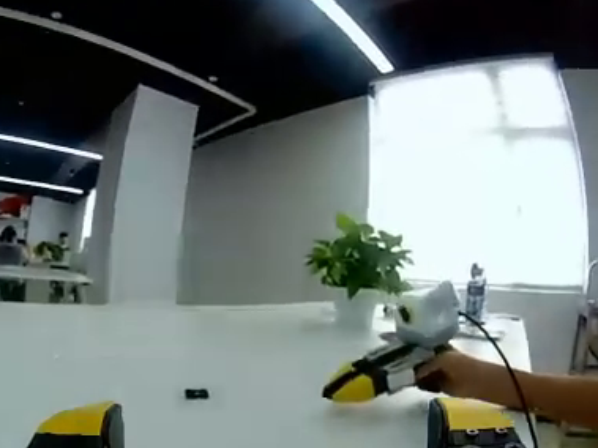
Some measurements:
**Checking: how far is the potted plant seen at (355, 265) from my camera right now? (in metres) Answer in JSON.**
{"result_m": 1.05}

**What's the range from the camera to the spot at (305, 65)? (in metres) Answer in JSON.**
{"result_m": 2.71}

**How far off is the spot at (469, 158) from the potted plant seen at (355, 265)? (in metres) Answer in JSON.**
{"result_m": 1.79}

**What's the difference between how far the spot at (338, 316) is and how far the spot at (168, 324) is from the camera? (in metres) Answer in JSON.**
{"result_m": 0.27}

